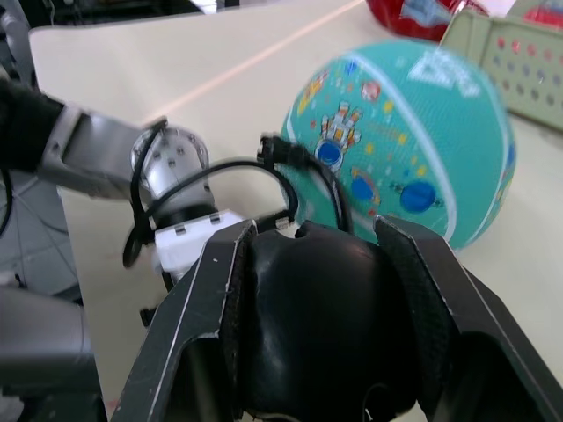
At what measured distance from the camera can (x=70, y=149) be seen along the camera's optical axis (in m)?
0.242

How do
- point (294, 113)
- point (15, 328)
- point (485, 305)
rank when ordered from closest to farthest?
1. point (485, 305)
2. point (294, 113)
3. point (15, 328)

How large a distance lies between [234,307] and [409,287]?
0.037 metres

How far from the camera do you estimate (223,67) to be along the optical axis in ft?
1.767

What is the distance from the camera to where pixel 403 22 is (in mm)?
635

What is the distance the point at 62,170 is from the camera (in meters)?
0.243

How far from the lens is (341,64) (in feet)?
0.783

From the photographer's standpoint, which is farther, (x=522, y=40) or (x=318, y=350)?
(x=522, y=40)

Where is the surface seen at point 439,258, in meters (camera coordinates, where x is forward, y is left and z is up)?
(0.068, -0.031, -0.011)

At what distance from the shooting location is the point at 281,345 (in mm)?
65

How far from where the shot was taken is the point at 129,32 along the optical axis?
24.08 inches

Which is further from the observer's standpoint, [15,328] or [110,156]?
[15,328]

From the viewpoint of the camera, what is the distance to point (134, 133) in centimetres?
26.3

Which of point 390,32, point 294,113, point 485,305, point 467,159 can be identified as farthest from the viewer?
point 390,32

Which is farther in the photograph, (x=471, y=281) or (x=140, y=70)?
(x=140, y=70)

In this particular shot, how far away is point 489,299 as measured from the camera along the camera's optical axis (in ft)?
0.200

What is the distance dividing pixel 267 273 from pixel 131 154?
22.2 centimetres

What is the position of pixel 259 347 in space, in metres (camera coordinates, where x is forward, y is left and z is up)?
(0.066, 0.005, -0.028)

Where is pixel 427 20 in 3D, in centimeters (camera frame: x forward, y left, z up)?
(61.6, -25.9, 33.6)

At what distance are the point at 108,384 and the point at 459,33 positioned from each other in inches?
22.29

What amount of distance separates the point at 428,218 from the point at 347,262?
0.158 meters

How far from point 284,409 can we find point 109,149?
0.246 metres

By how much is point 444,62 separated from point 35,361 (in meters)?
0.473
